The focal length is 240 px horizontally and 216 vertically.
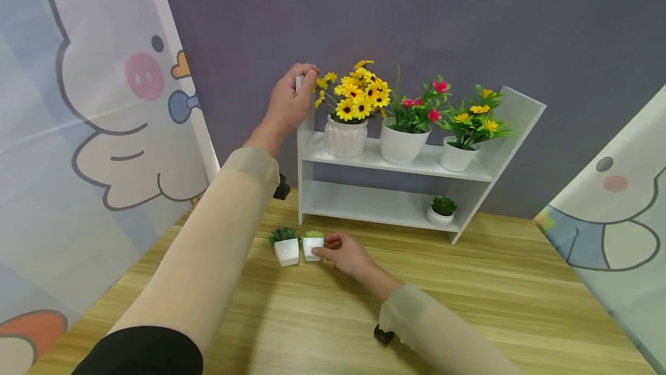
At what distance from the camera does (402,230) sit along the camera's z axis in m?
0.649

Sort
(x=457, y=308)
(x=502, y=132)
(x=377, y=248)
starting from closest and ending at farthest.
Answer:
(x=502, y=132), (x=457, y=308), (x=377, y=248)

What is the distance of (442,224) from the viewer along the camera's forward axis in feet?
1.929

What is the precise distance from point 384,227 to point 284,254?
27.7 cm

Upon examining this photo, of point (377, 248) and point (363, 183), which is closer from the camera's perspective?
point (377, 248)

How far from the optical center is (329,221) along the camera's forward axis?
0.662 meters

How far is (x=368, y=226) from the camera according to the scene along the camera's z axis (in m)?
0.655

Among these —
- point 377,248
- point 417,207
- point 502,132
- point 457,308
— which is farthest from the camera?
point 417,207

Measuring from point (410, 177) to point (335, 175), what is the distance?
0.203m

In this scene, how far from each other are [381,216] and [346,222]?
0.312 ft

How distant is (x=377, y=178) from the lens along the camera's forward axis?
0.663 metres

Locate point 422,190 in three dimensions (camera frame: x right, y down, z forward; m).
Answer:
(0.251, 0.011, 0.676)

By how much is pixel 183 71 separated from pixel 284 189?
1.276 ft

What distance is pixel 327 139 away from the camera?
0.511 m

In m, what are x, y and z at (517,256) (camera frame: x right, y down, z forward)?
(0.470, 0.195, 0.607)

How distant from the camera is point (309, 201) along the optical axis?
2.222 feet

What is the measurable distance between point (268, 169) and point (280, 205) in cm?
36.2

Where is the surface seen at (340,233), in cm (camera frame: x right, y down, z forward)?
(1.6, 11.4, 54.5)

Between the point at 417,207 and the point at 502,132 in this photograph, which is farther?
the point at 417,207

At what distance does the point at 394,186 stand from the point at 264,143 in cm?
41.3

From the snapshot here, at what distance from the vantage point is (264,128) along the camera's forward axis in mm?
395

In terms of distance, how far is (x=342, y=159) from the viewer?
520 millimetres
